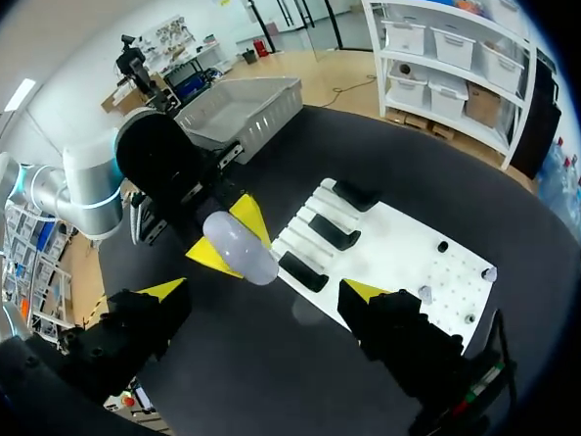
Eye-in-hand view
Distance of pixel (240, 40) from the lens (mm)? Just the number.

3044

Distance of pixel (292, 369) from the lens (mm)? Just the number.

194

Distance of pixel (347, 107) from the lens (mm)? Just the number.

1591

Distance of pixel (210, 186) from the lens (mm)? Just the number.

173

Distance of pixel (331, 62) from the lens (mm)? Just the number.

2203

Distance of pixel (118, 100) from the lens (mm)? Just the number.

1905

